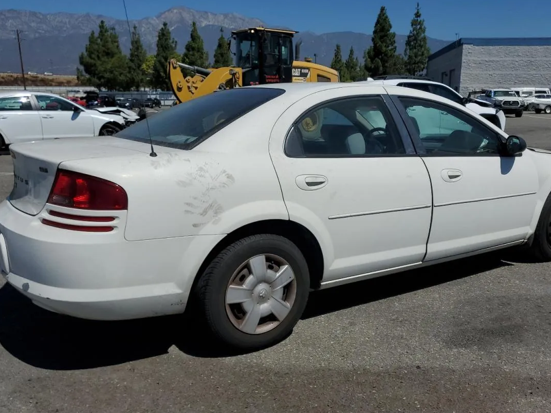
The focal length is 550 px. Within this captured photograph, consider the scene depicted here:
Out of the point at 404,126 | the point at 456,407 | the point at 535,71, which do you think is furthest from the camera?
the point at 535,71

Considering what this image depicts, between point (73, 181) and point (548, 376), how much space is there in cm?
276

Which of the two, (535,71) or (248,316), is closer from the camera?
(248,316)

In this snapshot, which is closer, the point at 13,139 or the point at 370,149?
the point at 370,149

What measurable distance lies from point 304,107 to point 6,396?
2.34 meters

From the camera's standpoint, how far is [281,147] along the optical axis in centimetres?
330

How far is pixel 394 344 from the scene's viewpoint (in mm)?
3367

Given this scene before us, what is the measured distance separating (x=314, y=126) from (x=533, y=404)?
2.03m

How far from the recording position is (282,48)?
16820 mm

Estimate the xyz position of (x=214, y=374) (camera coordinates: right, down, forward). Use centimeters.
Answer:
(-34, 94, 305)

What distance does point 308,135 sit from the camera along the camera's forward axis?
3480 mm

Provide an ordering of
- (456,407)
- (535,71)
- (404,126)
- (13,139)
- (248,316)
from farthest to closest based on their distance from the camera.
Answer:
1. (535,71)
2. (13,139)
3. (404,126)
4. (248,316)
5. (456,407)

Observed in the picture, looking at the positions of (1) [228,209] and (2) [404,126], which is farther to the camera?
(2) [404,126]

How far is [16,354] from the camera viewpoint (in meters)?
3.28

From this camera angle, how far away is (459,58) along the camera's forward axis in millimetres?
56735

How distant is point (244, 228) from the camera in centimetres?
313

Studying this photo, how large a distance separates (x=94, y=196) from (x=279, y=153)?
3.58 feet

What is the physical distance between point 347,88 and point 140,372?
88.4 inches

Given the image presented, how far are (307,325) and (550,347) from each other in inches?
60.0

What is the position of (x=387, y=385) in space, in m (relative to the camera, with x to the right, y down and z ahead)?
(0.60, 0.96, 2.90)

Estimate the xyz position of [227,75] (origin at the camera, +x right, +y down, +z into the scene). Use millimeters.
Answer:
(-1335, -3680, 15577)

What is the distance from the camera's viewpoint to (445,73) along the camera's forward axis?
63.8 m

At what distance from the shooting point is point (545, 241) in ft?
15.5
